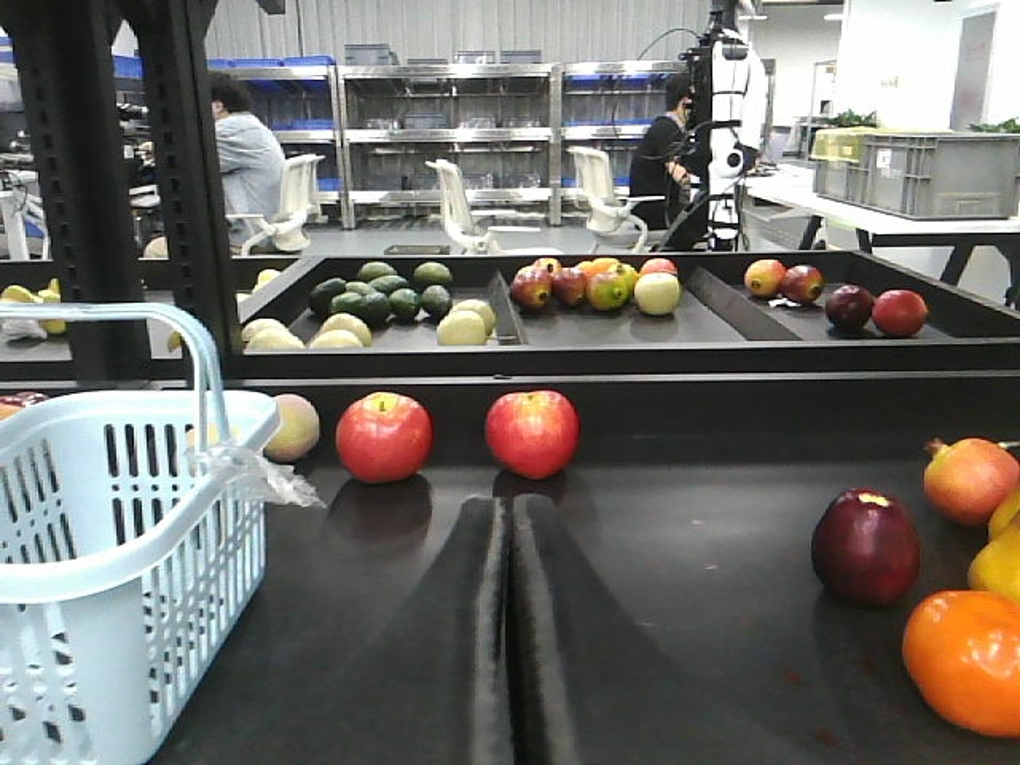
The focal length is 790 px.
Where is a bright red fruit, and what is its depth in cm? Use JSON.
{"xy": [384, 435], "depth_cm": 77.9}
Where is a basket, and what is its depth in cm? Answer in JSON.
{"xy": [112, 558], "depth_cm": 39.2}
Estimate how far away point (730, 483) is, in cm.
80.3
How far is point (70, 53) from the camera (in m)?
0.86
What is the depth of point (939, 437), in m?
0.90
